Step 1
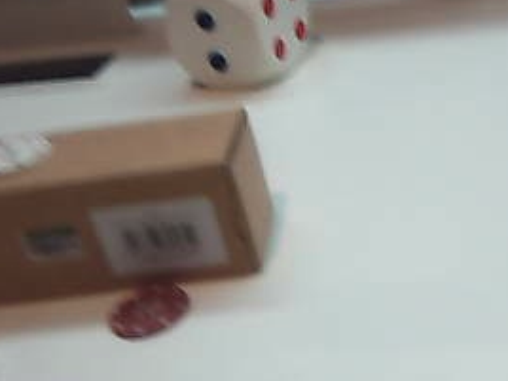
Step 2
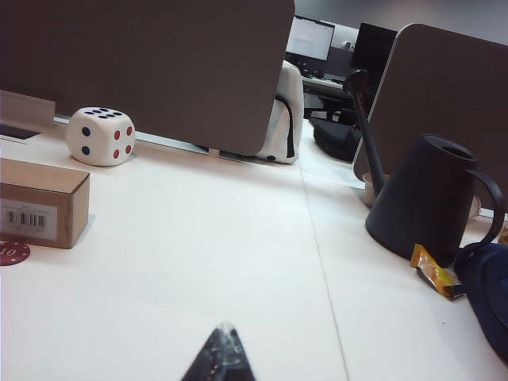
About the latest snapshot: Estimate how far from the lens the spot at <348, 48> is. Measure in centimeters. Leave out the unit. 414.1
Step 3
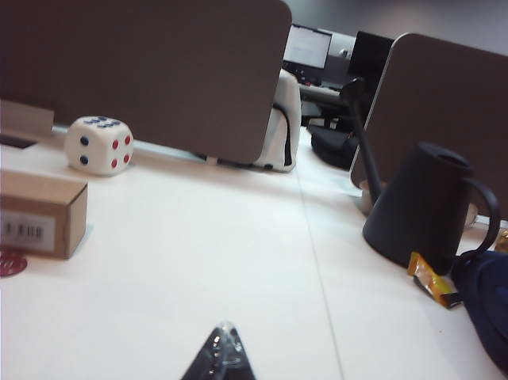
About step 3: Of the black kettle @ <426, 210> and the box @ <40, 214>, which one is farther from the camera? black kettle
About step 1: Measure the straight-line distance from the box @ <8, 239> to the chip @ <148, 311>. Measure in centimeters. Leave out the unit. 7.9
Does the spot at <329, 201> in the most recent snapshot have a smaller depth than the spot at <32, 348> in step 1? No
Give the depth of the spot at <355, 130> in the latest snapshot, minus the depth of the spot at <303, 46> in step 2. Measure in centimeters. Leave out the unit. -315.1
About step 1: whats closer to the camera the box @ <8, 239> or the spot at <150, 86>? box @ <8, 239>
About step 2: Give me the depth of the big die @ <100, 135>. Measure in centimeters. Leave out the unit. 58.3
